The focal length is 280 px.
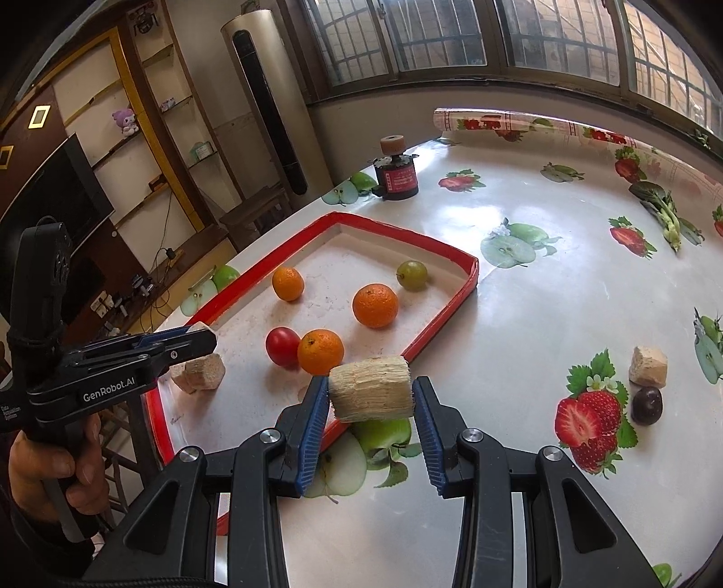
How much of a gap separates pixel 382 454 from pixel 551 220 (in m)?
0.317

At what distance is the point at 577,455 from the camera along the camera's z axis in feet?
0.403

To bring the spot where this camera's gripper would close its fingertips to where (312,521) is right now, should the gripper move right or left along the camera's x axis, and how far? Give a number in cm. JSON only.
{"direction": "left", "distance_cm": 3.7}

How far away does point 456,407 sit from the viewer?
0.172 metres

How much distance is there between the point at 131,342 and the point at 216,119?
2.122m

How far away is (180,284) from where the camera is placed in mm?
1434

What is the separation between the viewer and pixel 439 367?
7.68 inches

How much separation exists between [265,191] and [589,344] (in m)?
1.778

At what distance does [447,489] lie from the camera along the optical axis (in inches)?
2.56

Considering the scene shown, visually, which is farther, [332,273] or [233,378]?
[332,273]

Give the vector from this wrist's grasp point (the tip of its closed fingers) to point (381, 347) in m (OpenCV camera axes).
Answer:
(0.009, -0.008, 0.088)

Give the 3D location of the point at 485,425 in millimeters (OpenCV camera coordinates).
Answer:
(75, 74, 158)

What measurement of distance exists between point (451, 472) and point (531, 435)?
0.379 ft

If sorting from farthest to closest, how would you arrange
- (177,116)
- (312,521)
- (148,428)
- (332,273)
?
(177,116) → (332,273) → (148,428) → (312,521)

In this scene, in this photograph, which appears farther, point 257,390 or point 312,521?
point 257,390

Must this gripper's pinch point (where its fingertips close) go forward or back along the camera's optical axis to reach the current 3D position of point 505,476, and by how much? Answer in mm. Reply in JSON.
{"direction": "back", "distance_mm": 71}

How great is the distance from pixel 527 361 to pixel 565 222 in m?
0.213

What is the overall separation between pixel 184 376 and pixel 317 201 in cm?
30.4

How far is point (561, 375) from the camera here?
0.162 metres

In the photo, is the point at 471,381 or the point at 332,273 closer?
the point at 471,381

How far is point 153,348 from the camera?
0.129 m

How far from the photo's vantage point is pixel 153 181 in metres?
1.314

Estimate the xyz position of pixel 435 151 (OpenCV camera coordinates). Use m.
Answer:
(0.137, -0.326, 0.489)

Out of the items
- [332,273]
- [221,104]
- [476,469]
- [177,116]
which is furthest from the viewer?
[221,104]

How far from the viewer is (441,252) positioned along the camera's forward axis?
0.245 m

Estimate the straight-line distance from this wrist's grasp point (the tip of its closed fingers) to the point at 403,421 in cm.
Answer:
6.3

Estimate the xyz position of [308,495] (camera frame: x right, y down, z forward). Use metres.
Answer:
(-0.040, 0.122, 0.153)
